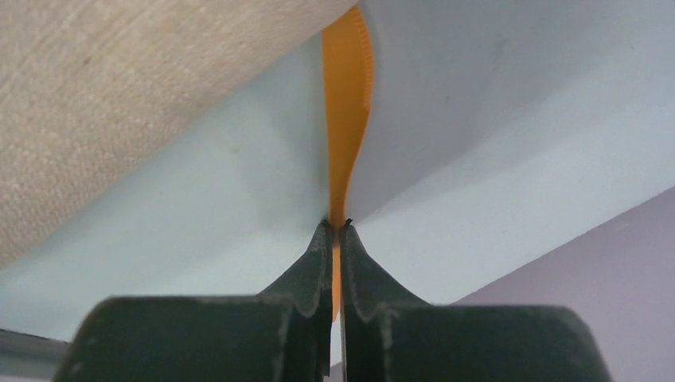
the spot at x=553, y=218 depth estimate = 0.226 m.
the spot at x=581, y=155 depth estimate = 0.181 m.
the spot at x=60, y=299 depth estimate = 0.127 m.
